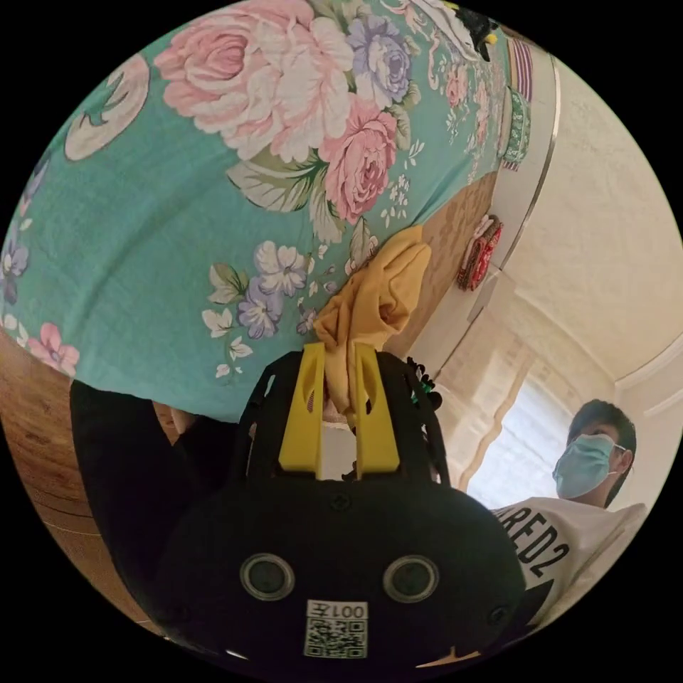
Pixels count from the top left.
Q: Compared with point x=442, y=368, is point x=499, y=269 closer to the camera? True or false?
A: False
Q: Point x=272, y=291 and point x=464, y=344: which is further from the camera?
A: point x=464, y=344
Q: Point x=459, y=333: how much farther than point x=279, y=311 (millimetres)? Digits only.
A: 1027
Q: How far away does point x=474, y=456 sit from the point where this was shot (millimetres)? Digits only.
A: 984
